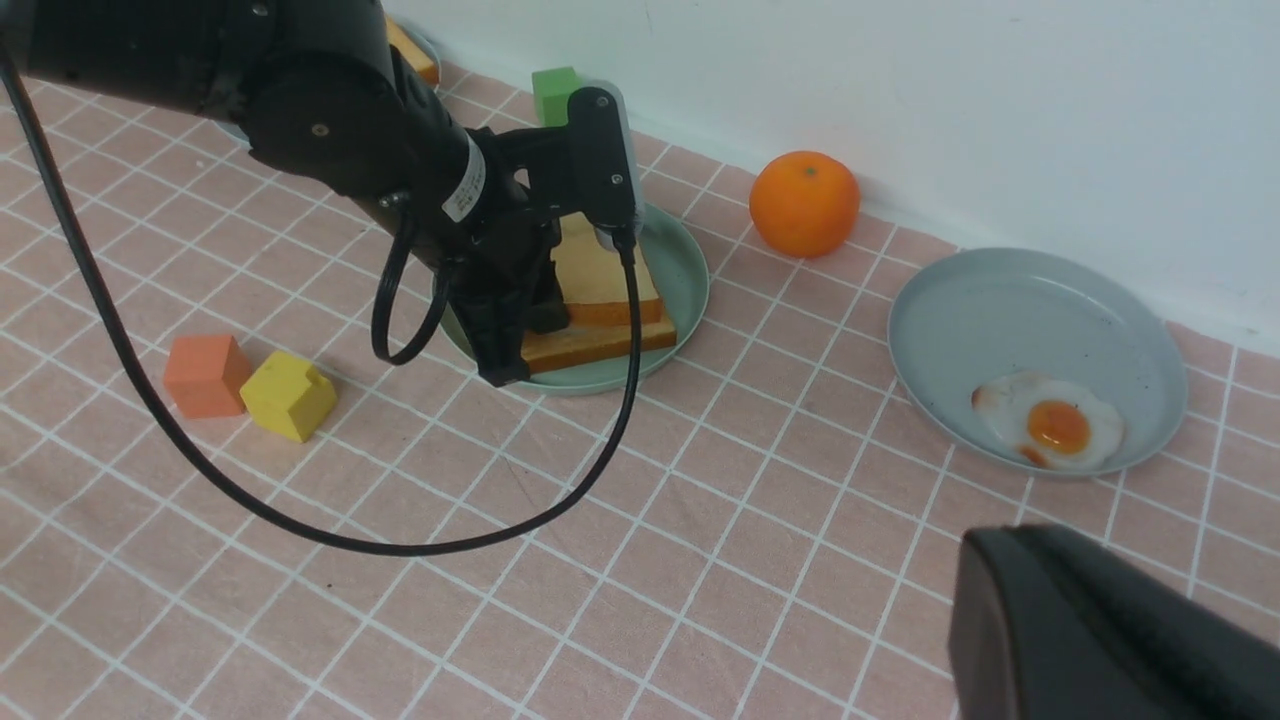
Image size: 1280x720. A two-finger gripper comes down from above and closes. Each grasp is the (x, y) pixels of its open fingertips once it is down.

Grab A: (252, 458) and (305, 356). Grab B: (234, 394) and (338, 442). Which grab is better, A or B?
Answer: A

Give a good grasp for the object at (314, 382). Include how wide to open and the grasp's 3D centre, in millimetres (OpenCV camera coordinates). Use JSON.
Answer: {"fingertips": [[240, 456], [341, 363]], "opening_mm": 84, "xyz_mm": [-226, 20, 563]}

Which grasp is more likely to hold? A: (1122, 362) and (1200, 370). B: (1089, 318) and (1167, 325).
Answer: A

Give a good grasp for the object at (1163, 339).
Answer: [[1141, 412], [1191, 434]]

